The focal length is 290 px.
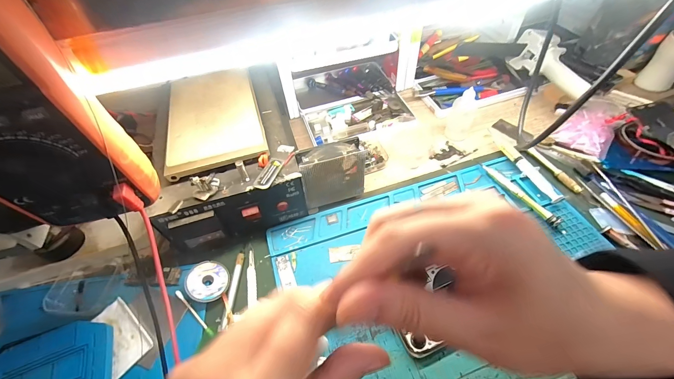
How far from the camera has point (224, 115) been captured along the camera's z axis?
1.181ft

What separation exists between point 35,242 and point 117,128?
7.21 inches

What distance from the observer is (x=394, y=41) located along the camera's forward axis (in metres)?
0.46

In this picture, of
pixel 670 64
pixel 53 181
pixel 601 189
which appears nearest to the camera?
pixel 53 181

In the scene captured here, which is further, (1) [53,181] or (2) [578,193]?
(2) [578,193]

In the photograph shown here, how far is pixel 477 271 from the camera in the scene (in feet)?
0.36

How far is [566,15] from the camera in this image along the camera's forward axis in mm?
597

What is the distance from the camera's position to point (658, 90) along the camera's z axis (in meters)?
0.49

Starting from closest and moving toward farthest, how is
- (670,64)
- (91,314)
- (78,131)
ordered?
(78,131)
(91,314)
(670,64)

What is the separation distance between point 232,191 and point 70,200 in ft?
0.42

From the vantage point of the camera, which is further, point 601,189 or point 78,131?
point 601,189

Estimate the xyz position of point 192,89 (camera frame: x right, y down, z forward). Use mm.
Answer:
(-198, -137, 392)

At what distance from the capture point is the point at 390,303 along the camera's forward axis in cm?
11.6

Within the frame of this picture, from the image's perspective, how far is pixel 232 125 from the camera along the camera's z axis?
34.5 centimetres

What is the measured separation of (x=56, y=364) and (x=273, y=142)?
0.985 feet

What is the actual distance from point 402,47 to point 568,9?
0.42 metres

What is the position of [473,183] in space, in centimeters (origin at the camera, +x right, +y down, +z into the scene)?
(18.7, -0.8, 39.3)

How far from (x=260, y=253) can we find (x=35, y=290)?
0.26 meters

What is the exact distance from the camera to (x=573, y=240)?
33.5 cm

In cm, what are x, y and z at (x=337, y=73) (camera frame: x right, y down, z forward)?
(0.0, -23.0, 56.7)

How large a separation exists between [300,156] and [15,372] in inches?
13.30

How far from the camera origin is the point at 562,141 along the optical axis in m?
0.42

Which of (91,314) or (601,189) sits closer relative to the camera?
(91,314)
